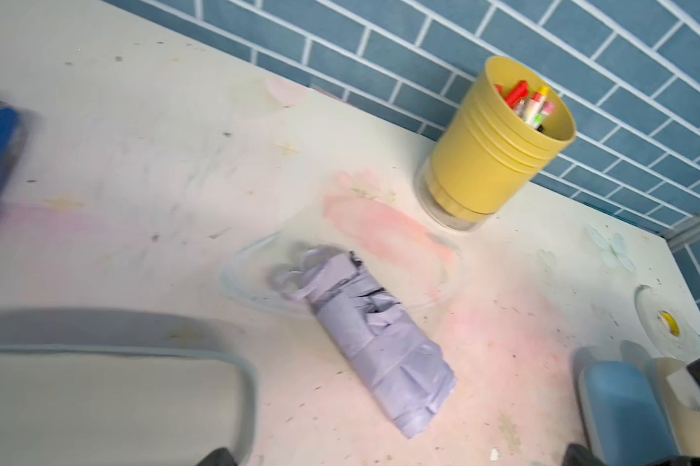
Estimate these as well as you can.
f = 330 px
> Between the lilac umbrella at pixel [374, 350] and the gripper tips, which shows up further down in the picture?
the gripper tips
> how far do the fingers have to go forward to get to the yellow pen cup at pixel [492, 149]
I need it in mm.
285
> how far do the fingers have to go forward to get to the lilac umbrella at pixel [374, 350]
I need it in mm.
150
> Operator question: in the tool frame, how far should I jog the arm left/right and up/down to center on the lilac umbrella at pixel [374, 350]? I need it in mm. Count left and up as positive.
(18, -95)
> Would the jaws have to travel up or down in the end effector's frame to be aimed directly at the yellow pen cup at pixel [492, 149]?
up
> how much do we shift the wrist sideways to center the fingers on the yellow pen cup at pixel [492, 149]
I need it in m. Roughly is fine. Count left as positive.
-0.10
